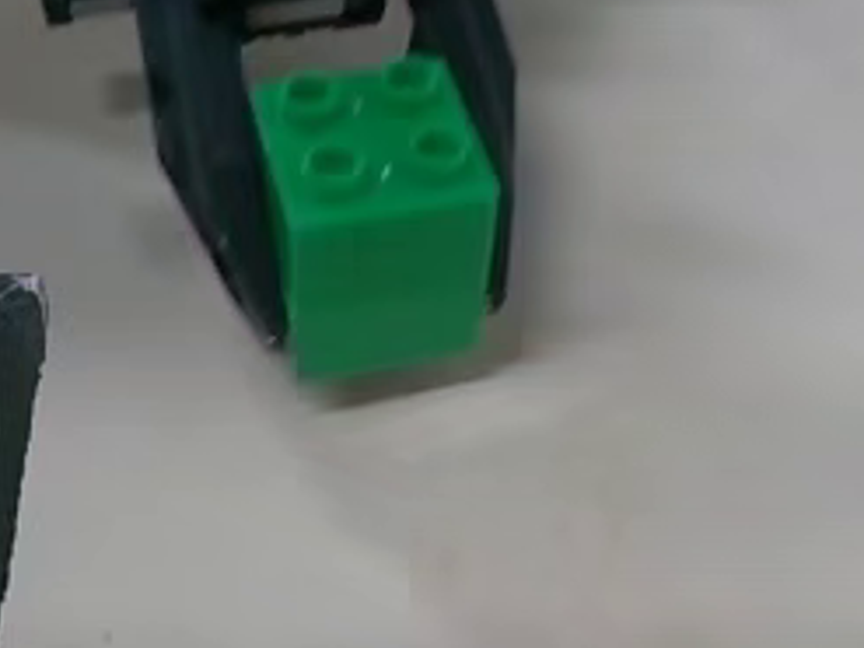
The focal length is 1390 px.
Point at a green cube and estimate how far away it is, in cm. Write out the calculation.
Position in the image: (383, 173)
Edge pixels: (365, 70), (409, 365)
Size in pixels = √((409 - 365)² + (365 - 70)²) = 298 px
Real size ≈ 4.6 cm
Depth = focal length × real size / size in pixels = 1390 × 4.6 / 298 = 21.5 cm
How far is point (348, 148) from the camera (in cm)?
19.7
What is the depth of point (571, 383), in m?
0.224
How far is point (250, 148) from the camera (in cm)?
21.2
